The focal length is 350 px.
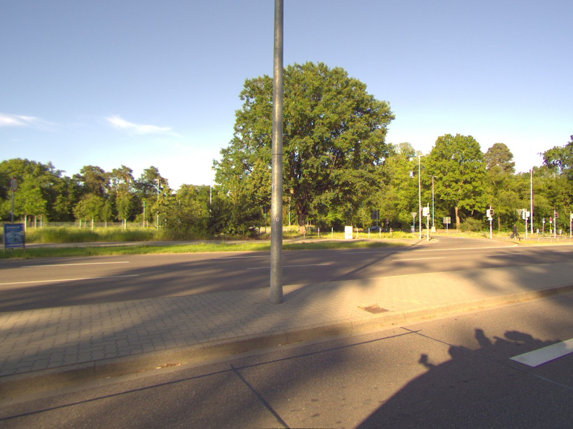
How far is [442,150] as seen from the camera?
3023 inches

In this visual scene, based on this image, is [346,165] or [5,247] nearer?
[5,247]

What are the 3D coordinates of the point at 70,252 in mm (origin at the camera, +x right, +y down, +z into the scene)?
(-8695, 1476, 14469)

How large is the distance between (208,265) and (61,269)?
12.6ft

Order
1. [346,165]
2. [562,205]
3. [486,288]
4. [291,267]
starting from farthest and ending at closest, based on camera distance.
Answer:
[562,205]
[346,165]
[291,267]
[486,288]

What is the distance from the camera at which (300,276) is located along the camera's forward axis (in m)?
8.56

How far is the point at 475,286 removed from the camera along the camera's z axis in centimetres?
692

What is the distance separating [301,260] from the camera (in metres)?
11.8

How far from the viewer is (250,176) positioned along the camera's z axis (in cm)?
3023

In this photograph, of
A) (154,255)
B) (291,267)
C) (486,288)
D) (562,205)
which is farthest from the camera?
(562,205)

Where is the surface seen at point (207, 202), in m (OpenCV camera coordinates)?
(-6.00, -0.87, 27.20)

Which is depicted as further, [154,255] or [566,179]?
[566,179]

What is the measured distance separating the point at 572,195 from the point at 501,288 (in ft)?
285

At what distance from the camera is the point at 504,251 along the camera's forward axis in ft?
54.5

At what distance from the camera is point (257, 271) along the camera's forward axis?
9.34m

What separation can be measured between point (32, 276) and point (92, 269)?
1368mm

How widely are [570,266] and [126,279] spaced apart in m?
12.1

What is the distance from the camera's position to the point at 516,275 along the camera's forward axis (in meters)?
8.35

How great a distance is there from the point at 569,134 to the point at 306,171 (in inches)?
2811

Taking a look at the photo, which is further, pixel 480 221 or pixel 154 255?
pixel 480 221

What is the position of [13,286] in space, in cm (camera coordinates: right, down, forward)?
(-541, 138, 718)

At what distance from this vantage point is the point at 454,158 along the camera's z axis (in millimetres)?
75414

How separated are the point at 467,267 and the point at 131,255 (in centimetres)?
1166
